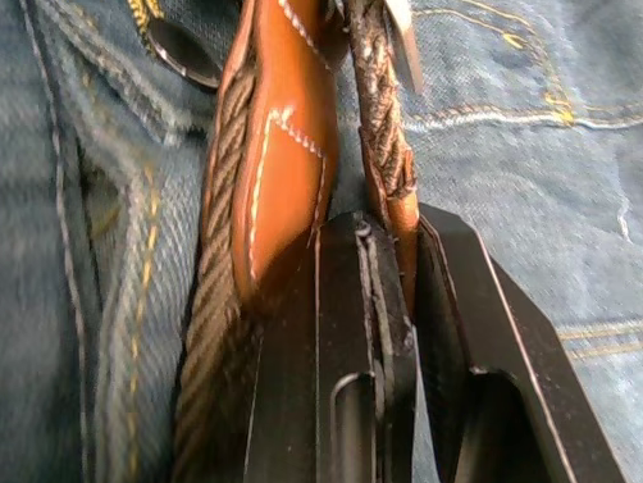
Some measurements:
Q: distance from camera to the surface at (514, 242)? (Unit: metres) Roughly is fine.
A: 0.15 metres
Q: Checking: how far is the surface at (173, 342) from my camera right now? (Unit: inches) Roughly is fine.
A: 3 inches
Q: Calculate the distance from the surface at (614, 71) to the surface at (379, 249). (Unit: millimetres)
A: 213 millimetres
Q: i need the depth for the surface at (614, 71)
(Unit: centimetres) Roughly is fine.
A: 23 centimetres
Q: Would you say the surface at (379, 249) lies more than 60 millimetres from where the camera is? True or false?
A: True
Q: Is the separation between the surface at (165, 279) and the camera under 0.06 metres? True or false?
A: False
